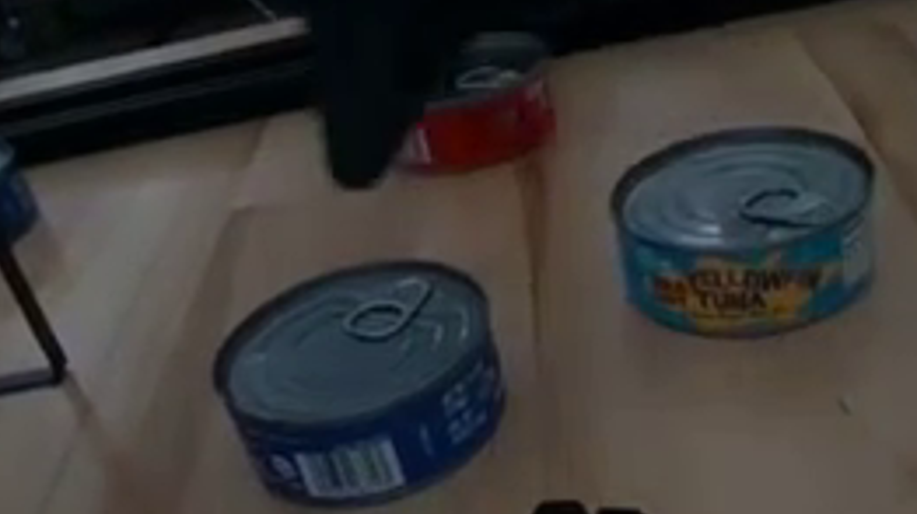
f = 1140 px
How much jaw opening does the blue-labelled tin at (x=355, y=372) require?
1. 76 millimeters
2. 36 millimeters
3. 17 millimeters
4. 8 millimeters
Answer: 1.
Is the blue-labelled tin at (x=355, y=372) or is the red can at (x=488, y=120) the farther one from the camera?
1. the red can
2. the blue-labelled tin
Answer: 1.
